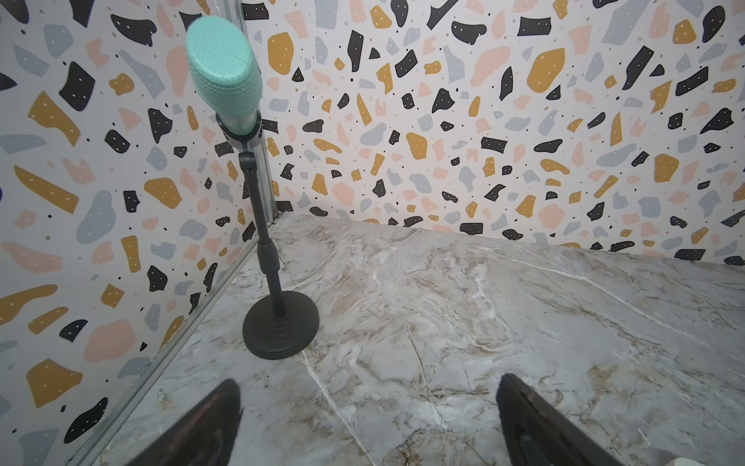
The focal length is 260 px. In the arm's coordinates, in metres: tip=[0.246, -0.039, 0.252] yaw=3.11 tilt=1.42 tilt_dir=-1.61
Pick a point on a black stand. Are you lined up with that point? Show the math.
Black stand: at (279, 331)
Where the gripper would land, going straight down: below the image
Error right in the image ≈ -0.114 m
Error up in the image ≈ 0.199 m
Image right, in the arm's axes = (cos(yaw), sin(yaw)) = (cos(3.11), sin(3.11)) = (-1.000, 0.032)
Image up, in the arm's axes = (-sin(yaw), cos(yaw)) = (-0.032, -1.000)
Move = error right × image right + error up × image up = -0.114 × (-1.000, 0.032) + 0.199 × (-0.032, -1.000) = (0.108, -0.203) m
Goal = tip + move = (0.246, -0.039) + (0.108, -0.203) = (0.354, -0.242) m
Length of the move = √(0.108² + (-0.203)²) = 0.230 m
Lined up (within 0.02 m)? 0.230 ≥ 0.02, so no
